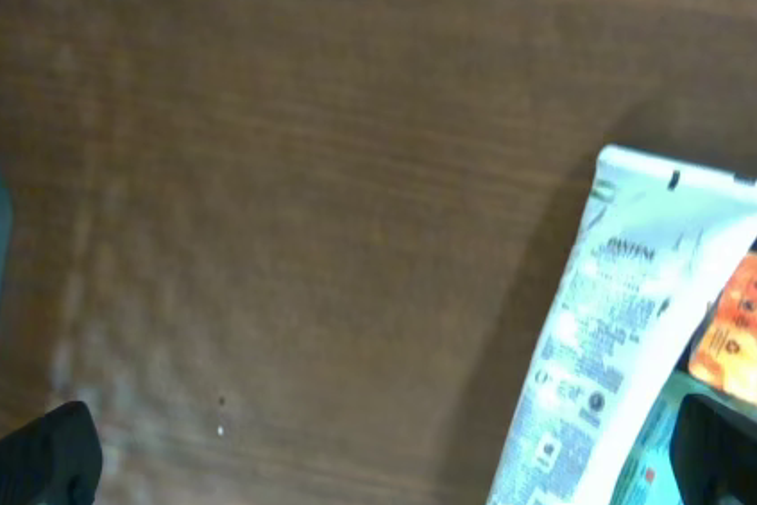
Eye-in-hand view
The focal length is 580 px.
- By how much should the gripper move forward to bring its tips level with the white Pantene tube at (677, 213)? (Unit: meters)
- 0.140 m.
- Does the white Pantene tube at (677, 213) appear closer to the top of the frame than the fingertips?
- Yes.
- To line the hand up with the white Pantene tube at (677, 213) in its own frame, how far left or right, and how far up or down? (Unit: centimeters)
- Right: 11.5 cm, down: 2.6 cm.
